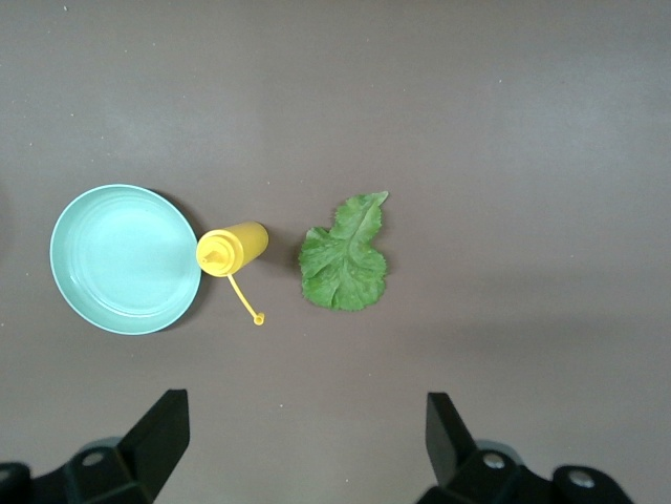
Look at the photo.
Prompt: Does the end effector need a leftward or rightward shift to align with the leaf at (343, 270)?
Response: right

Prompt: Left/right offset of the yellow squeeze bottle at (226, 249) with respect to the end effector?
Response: left 9.3cm

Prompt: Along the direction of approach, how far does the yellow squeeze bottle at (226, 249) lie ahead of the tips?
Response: about 23.2cm

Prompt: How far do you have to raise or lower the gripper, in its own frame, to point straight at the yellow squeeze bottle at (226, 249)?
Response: up 3.7cm

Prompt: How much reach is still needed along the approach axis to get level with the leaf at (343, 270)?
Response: about 37.4cm

